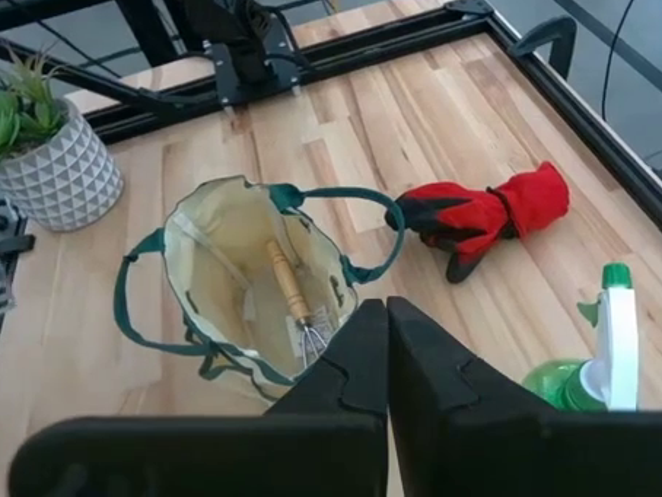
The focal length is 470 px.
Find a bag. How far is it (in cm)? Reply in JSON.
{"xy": [235, 214], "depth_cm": 44.8}
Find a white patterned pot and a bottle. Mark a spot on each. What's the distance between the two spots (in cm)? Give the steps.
White patterned pot: at (60, 181), depth ≈ 56.2 cm
Bottle: at (592, 385), depth ≈ 28.5 cm
Gap across the image ≈ 51.3 cm
Depth gap = 56.2 - 28.5 = 27.7 cm
Straight-line distance = sqrt(gap across the image^2 + depth gap^2) = sqrt(51.3^2 + 27.7^2) = 58.3 cm
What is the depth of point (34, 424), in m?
0.463
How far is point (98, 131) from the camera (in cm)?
72.9
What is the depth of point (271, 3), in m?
2.762
